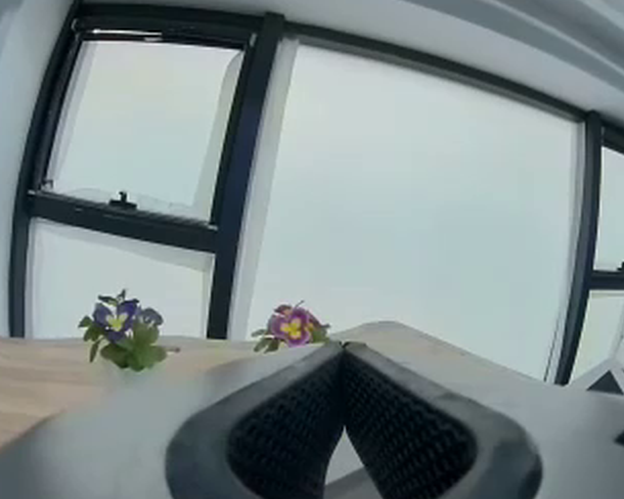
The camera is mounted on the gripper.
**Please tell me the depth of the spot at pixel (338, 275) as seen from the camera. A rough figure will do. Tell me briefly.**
About 121 centimeters from the camera.

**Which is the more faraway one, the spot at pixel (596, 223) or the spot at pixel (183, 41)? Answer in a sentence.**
The spot at pixel (596, 223) is further.

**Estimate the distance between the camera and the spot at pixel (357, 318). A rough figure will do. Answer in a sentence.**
The camera is 123 centimeters from the spot at pixel (357, 318).

